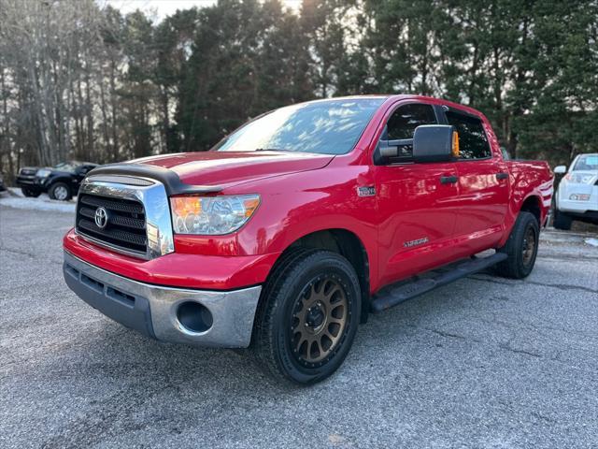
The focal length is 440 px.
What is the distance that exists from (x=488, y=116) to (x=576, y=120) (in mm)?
3315

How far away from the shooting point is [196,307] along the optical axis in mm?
2277

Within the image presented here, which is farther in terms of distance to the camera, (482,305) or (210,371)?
(482,305)

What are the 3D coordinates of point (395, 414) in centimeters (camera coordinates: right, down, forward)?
(52, 102, 234)

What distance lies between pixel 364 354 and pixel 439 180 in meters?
1.48

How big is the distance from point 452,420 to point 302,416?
2.59ft

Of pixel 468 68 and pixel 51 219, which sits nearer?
pixel 51 219

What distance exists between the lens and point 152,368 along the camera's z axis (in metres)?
2.80

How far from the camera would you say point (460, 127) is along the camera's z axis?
4125 mm

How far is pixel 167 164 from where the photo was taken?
2.59 meters

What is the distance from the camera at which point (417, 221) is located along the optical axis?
10.7 ft

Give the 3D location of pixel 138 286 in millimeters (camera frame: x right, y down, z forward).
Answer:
(-831, 322, 2262)

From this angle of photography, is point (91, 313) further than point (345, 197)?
Yes

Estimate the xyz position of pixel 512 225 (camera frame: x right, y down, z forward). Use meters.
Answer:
(2.33, 0.02, 4.76)

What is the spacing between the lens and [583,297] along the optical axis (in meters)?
4.45

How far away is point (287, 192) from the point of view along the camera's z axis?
240 cm

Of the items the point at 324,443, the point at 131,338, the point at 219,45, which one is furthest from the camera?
the point at 219,45

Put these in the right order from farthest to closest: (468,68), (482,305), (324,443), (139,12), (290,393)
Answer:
(139,12) → (468,68) → (482,305) → (290,393) → (324,443)

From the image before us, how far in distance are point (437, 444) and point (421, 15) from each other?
2338 centimetres

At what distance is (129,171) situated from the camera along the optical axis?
2.50 meters

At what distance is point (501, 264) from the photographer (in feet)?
16.3

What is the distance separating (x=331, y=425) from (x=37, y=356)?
2.06 meters

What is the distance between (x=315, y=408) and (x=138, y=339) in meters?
1.52
